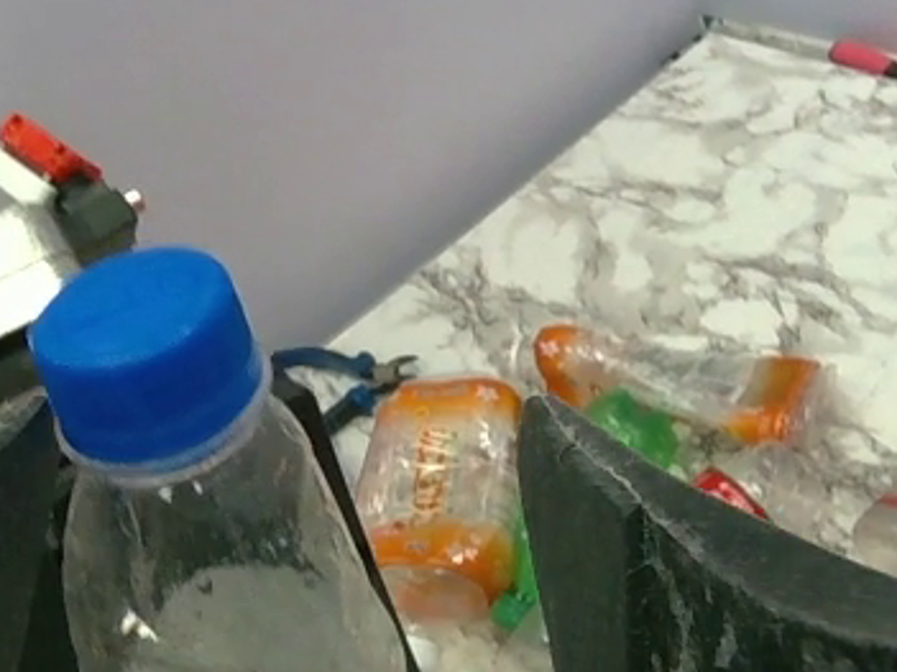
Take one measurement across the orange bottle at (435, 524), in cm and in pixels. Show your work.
Actual span: about 15.5 cm
Edge pixels: (433, 619), (439, 379)
Apparent span = sqrt((439 - 433)^2 + (619 - 379)^2) = 240 px
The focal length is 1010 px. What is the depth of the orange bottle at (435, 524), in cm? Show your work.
Depth = focal length * actual span / apparent span = 1010 * 15.5 / 240 = 65.2 cm
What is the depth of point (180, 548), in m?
0.160
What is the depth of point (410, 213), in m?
0.910
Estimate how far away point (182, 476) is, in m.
0.151
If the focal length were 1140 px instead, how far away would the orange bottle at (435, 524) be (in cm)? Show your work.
Depth = focal length * actual span / apparent span = 1140 * 15.5 / 240 = 73.6 cm
